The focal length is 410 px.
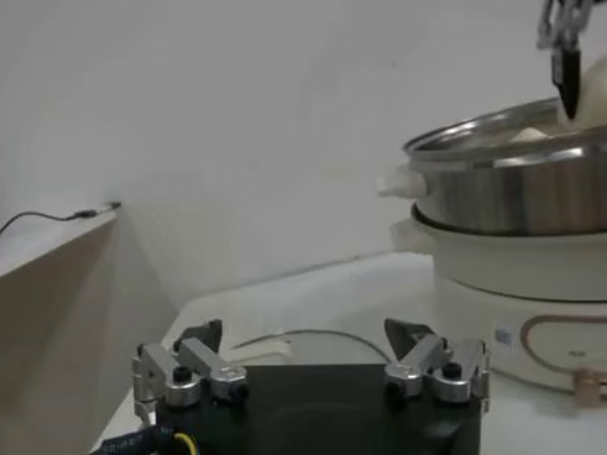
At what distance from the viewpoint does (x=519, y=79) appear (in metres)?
0.689

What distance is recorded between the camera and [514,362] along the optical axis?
13.94 inches

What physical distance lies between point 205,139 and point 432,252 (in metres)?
0.480

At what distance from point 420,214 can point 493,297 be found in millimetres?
107

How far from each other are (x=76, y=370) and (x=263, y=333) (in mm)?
546

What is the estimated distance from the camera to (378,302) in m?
0.596

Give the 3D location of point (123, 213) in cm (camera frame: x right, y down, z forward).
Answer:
(-34.9, -2.7, 76.7)

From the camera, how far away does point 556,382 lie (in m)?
0.333

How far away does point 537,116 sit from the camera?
0.509m

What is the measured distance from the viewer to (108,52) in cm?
69.4

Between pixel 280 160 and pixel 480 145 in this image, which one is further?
pixel 280 160

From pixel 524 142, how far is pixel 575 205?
0.180 feet

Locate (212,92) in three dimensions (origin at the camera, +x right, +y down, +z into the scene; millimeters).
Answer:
(-161, -237, 707)

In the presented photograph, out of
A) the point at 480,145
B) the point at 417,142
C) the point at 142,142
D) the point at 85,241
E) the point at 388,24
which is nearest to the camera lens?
the point at 417,142

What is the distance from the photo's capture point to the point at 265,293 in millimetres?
716

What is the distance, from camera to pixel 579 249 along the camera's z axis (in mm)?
295

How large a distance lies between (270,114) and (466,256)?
464mm

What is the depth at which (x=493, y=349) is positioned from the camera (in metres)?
0.368

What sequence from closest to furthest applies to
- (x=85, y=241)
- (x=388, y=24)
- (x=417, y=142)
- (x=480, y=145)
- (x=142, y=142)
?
(x=417, y=142), (x=480, y=145), (x=388, y=24), (x=142, y=142), (x=85, y=241)

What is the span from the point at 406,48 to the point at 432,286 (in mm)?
390

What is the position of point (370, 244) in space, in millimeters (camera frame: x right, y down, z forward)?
(124, 32, 772)

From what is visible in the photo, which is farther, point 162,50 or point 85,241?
point 85,241

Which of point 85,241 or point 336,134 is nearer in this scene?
point 336,134
